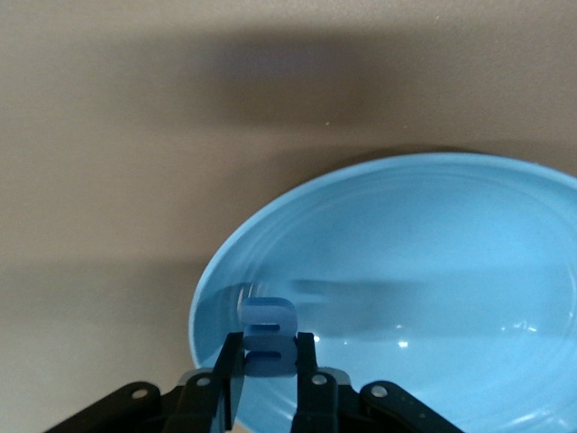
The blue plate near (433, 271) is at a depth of 6 in.
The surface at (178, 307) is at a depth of 7 in.
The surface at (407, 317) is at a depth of 7 in.
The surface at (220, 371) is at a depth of 5 in.
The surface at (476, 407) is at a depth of 7 in.
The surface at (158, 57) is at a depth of 5 in.
